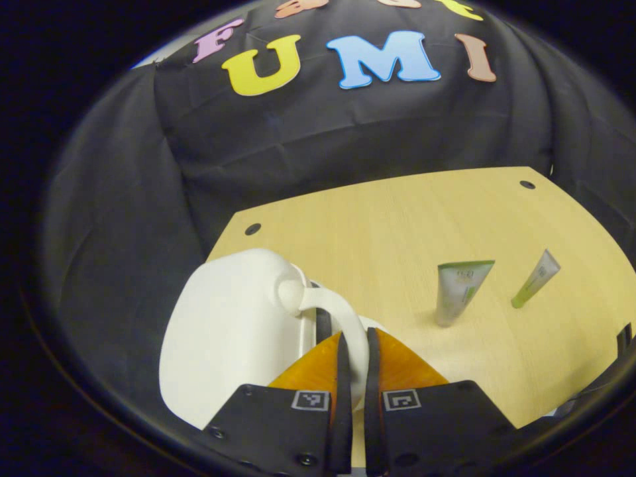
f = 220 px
Please estimate how far the spot at (350, 297) lies from the spot at (489, 124). Give it in inches. -> roughly 40.1 inches
Say how much deeper the spot at (489, 124) sits than the spot at (356, 278). Give it in inches. -> roughly 6.4 inches
Tell me the distance from the viewpoint to the spot at (498, 170). Give it in inches. -> roughly 22.7 inches
how much further back is the spot at (373, 147) compared to the spot at (350, 297)
Give it in inches. -> roughly 16.3 inches
